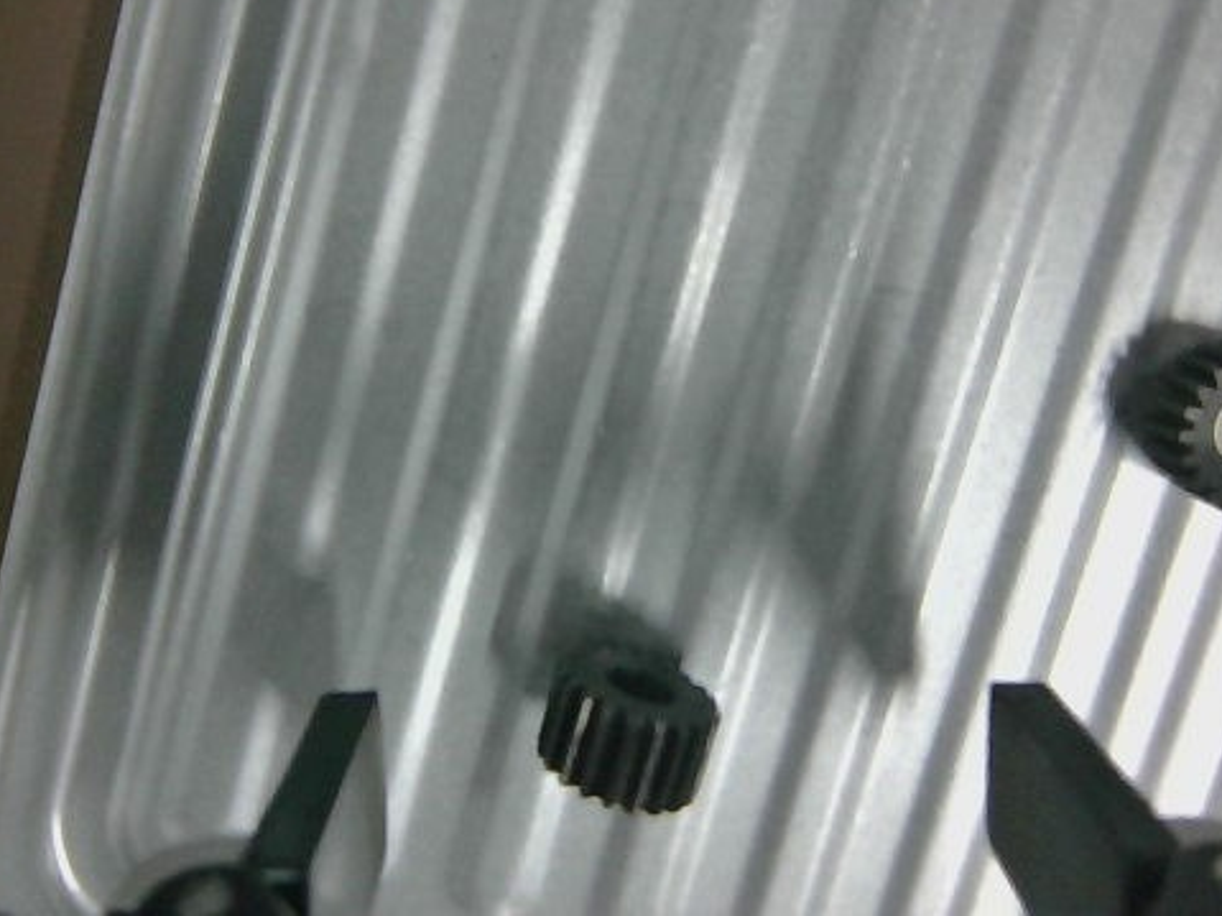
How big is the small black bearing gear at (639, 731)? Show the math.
Actual size ≈ 2.1 cm
Edge pixels: (546, 702), (704, 751)
Size in the image = √((704 − 546)² + (751 − 702)²) = 165 px
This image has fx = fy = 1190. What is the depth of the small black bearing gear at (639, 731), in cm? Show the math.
Distance from the camera = focal length × actual size / size in the image = 1190 × 2.1 / 165 = 15.1 cm
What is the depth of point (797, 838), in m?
0.17
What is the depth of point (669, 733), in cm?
14.5
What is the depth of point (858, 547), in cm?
16.0
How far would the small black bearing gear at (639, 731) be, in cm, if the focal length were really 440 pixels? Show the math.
Distance from the camera = focal length × actual size / size in the image = 440 × 2.1 / 165 = 5.6 cm
